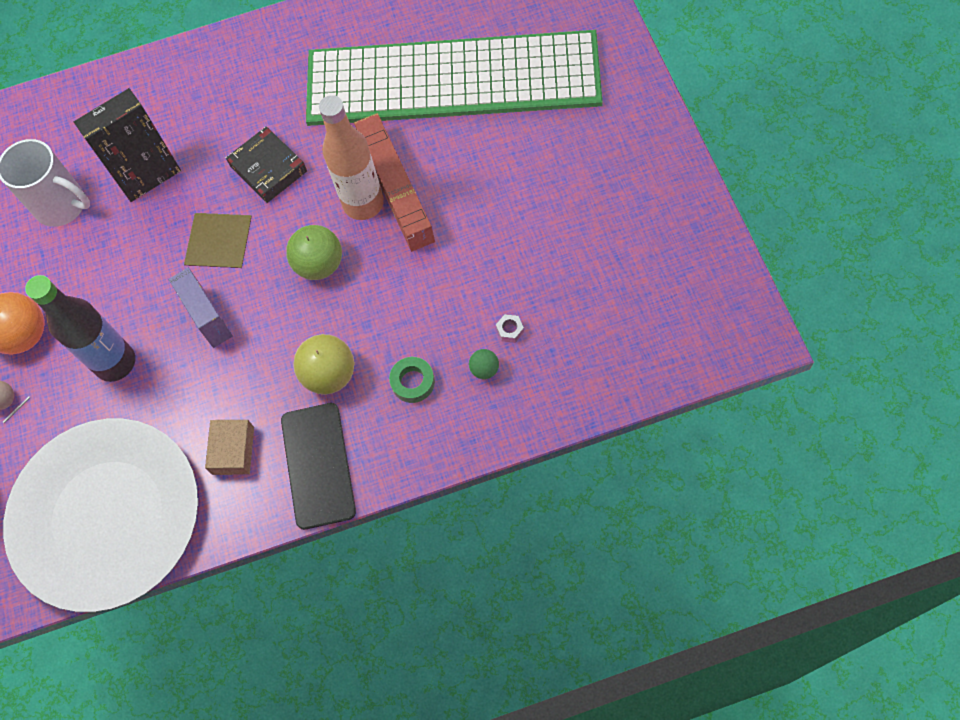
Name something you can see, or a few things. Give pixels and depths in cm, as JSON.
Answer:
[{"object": "box", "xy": [266, 164], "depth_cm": 154.6}, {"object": "bottle", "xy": [349, 162], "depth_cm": 139.8}]

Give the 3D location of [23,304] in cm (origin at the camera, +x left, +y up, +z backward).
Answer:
(60.9, 7.4, -144.2)

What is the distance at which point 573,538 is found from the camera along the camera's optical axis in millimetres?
2295

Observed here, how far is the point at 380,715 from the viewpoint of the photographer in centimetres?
218.7

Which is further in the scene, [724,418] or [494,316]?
[724,418]

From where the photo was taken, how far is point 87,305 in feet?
4.403

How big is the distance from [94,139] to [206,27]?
34.9cm

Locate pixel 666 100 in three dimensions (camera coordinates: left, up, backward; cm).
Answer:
(-27.1, 37.7, -157.0)

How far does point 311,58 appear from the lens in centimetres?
162.6

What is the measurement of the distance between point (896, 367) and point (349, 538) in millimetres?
1257

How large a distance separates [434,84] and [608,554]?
111.8 cm

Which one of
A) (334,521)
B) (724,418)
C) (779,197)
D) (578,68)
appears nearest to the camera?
(334,521)

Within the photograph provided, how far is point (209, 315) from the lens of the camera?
55.70 inches

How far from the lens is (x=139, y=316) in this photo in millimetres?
1498

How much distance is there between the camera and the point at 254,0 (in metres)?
2.906

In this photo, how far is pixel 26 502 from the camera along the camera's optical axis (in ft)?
4.556

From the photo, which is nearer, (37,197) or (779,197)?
(37,197)

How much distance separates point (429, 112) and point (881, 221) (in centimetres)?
138.8
